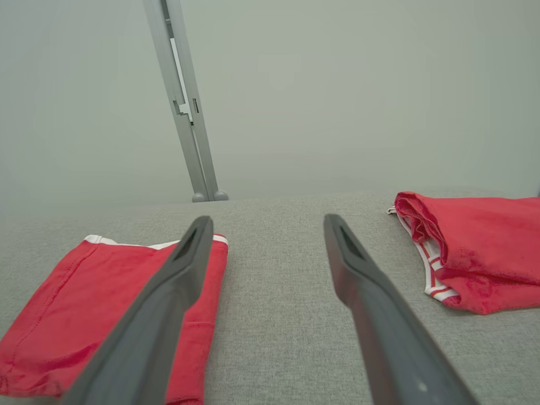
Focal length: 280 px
The garment at (61,314) lies at roughly 21.6 centimetres from the camera.
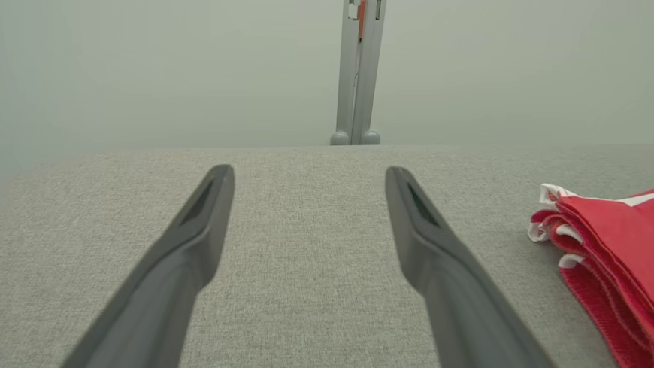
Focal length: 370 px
Point (105,291) lies at roughly 24.1 centimetres from the camera.
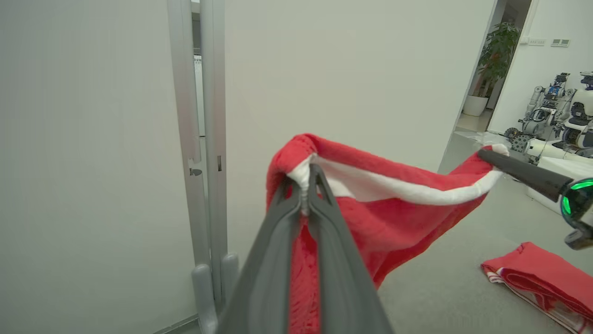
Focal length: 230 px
The plain white wall at (347,69) lies at roughly 52.7 centimetres from the camera.
